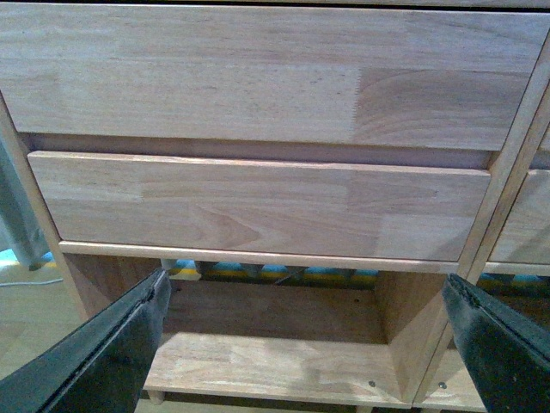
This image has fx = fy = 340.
<question>The gripper tips — how far from the drawer fronts?</question>
<answer>Around 32.3 cm</answer>
